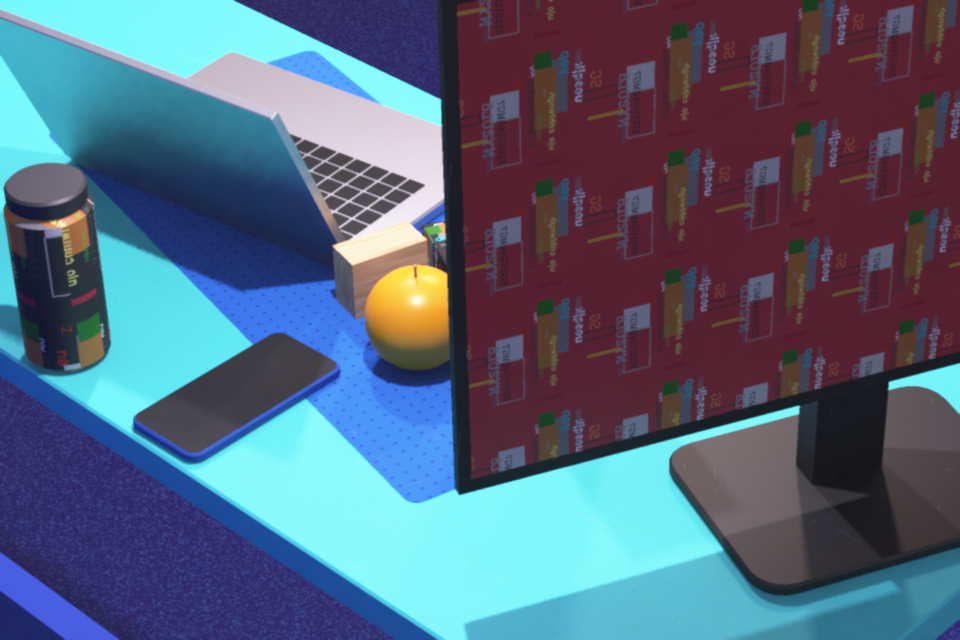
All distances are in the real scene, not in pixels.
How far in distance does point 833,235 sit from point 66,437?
1.770 metres

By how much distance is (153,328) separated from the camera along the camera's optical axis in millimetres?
1952

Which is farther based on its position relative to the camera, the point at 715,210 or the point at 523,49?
the point at 715,210

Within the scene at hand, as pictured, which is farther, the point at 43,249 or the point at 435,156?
the point at 435,156

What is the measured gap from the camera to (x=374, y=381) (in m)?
1.887

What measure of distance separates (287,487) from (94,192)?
444mm

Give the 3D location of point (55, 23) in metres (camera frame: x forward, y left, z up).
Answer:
(2.369, 0.399, 0.279)

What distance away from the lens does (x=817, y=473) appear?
175.4 centimetres

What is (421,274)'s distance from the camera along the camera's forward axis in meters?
1.871

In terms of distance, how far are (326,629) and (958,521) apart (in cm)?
130.3

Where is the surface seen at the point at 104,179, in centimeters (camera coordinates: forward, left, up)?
(213.4, 31.8, 11.9)

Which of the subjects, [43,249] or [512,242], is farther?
[43,249]

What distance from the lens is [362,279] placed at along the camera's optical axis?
6.358ft

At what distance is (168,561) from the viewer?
3010 mm

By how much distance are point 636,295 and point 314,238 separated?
18.00 inches

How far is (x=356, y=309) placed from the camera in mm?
1950

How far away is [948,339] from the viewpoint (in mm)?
1718
